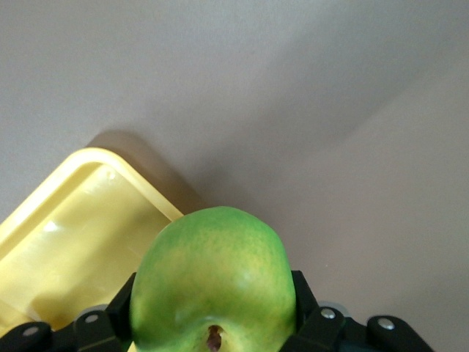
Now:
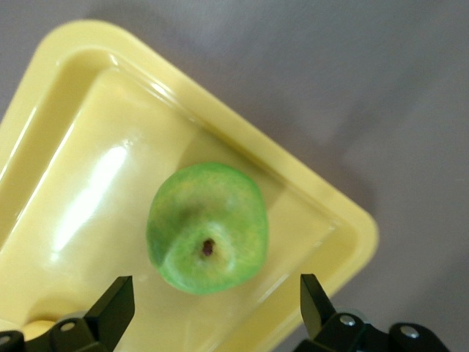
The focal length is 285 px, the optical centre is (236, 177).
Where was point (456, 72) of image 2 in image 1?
[326, 202]
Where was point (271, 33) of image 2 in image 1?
[210, 161]
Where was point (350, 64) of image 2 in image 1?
[258, 186]
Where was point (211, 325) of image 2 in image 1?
hidden
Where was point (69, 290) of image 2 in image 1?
[47, 288]
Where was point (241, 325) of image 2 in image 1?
hidden
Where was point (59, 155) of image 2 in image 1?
[63, 204]
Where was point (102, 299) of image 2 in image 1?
on the gripper
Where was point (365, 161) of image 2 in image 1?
hidden
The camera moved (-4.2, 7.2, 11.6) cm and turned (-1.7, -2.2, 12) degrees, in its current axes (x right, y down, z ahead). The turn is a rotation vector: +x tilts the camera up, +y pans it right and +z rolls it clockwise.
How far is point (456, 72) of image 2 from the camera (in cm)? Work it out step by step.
In image 1: (326, 202)
Lens distortion: small
Without the rotation = (326, 202) rotated by (1.7, 2.2, -12) degrees = (340, 173)
Parallax in x = 340 − 456 = -116 px
Pixels from centre = 340 − 236 = 104 px
Depth = (focal length × move right − pixels from centre × move ahead) / parallax = (285 × (-4.2) − 104 × 11.6) / (-116) = (-1197 − 1206.4) / (-116) = -2403.4 / (-116) = 20.7 cm
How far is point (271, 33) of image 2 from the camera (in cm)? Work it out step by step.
In image 1: (210, 161)
Lens distortion: small
Without the rotation = (210, 161) rotated by (1.7, 2.2, -12) degrees = (217, 157)
Parallax in y = 157 − 33 = 124 px
Pixels from centre = 157 − 177 = -20 px
Depth = (focal length × move down − pixels from centre × move ahead) / parallax = (285 × 7.2 − (-20) × 11.6) / 124 = (2052 − (-232)) / 124 = 2284 / 124 = 18.4 cm
